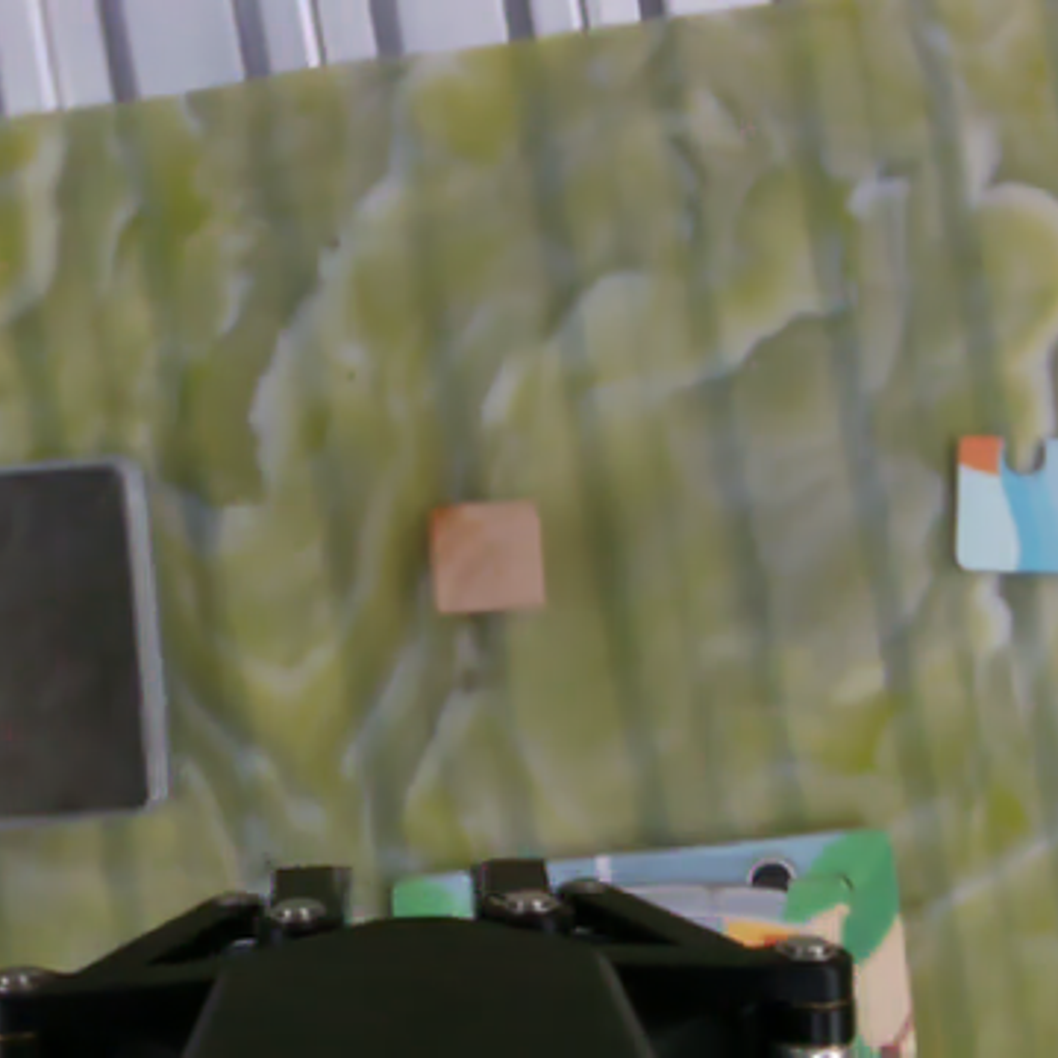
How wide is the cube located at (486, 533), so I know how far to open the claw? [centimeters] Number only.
3.2
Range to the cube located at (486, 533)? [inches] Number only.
15.3
